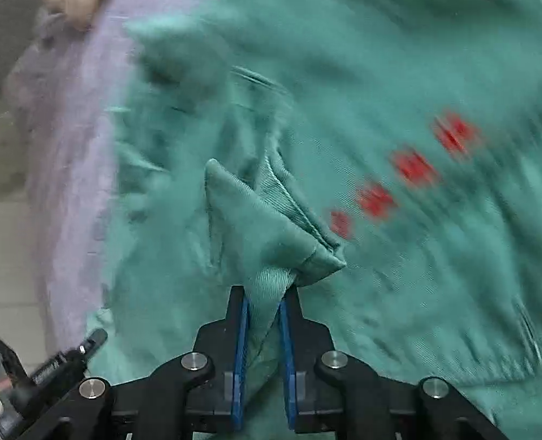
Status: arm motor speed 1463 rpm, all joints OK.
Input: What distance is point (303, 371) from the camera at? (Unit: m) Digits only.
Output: 0.075
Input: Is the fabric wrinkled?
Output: Yes, the fabric has folds and wrinkles.
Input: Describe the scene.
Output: A black gripper with blue-edged fingers is at a raised fold of green fabric. The fabric is spread out and wrinkled, with a row of red marks on the right. A pale, blurry surface shows at the left.
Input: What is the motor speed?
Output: The arm motor speed is 1463 rpm.
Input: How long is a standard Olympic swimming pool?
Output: An Olympic swimming pool is 50 metres long.
